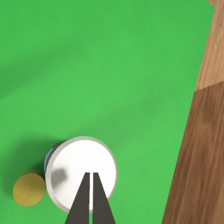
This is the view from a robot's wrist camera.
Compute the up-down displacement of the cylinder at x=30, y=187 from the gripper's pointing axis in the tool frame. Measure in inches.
2.5 inches down.

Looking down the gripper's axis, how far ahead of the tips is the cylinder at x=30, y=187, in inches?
Roughly 2.9 inches.

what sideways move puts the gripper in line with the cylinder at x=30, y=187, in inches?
3.0 inches to the left.

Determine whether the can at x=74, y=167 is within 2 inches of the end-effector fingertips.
Yes.

